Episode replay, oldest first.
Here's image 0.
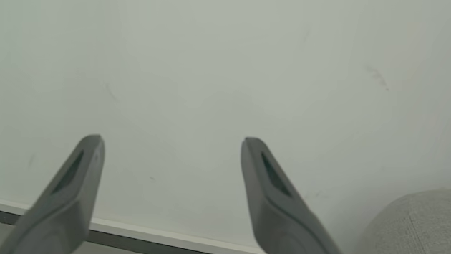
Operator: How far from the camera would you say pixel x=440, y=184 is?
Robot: 57.9 centimeters
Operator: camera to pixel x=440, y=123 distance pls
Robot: 53.9 centimeters
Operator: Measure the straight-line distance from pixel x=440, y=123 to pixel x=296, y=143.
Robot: 20.1 centimeters
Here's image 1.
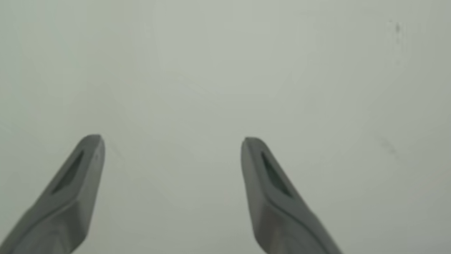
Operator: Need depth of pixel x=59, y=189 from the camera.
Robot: 8.1 centimeters
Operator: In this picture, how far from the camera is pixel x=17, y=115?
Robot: 62.8 centimeters
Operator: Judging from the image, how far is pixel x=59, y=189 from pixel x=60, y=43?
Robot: 56.1 centimeters
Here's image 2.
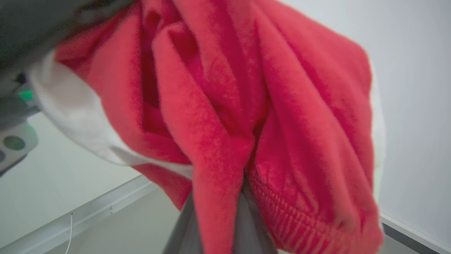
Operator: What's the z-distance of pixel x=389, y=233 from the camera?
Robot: 47.5 centimeters
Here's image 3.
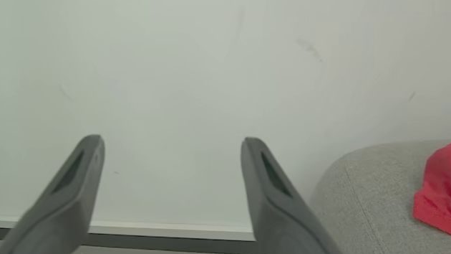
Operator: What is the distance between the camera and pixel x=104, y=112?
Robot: 61.1 centimeters
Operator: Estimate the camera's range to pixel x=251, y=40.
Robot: 54.7 centimeters
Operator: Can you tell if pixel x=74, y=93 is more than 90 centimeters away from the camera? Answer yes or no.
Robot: no
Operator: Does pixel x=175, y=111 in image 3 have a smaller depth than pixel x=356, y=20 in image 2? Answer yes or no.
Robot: no
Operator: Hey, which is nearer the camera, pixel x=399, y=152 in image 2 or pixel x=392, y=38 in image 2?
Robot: pixel x=392, y=38 in image 2
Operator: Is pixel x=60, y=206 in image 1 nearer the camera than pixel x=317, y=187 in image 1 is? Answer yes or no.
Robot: yes
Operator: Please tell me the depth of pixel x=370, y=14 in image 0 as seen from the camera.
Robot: 49.2 centimeters
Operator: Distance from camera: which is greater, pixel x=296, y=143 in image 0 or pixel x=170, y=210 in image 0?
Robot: pixel x=170, y=210 in image 0
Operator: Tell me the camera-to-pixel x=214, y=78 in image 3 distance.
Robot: 57.6 centimeters
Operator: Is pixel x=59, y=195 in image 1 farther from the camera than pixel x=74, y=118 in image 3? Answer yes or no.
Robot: no
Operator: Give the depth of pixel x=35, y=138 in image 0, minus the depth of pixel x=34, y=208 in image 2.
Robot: 19.8 centimeters
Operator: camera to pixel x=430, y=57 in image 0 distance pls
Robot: 50.4 centimeters
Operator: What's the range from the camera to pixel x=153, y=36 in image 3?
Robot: 54.7 centimeters
